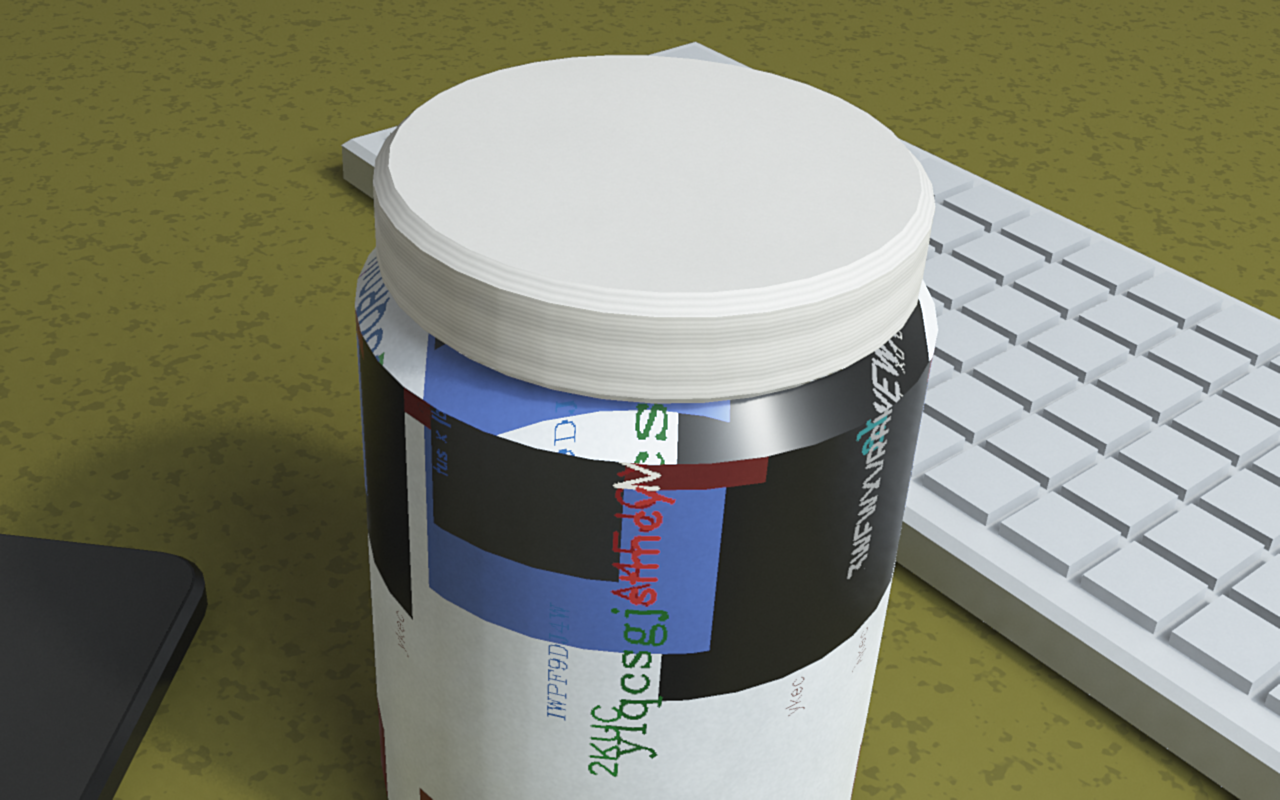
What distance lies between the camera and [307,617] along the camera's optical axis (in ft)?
0.966

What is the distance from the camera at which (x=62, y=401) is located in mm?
347

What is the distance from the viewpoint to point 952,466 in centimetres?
31.5

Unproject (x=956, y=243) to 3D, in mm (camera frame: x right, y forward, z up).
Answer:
(79, 396, 39)

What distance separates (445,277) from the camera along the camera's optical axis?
7.26 inches

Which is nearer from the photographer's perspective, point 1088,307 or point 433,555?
point 433,555

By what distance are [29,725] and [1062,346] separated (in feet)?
0.741

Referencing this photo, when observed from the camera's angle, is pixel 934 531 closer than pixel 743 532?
No

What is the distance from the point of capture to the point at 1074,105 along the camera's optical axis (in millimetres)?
510

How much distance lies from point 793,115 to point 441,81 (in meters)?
0.300

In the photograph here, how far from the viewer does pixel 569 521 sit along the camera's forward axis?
190 mm

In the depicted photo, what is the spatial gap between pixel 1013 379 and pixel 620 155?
163 millimetres

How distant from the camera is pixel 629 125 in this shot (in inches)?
8.37

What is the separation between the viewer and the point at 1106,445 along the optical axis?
32.4cm

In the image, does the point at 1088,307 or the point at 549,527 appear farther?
the point at 1088,307

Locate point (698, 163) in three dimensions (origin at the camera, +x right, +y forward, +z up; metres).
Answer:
(0.008, 0.204, 0.030)

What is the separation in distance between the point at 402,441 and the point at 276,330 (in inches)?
7.30
